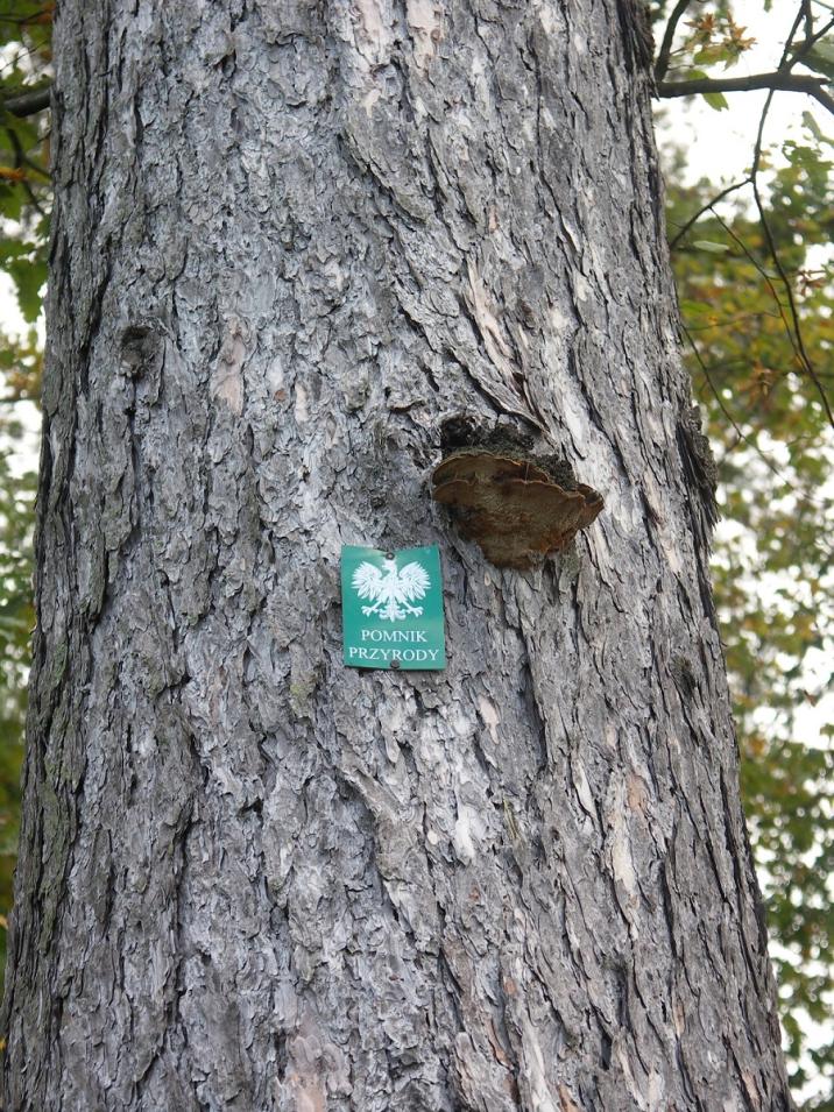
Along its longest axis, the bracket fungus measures 23 cm.
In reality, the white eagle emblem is 11 cm wide.
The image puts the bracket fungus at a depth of 243 cm.
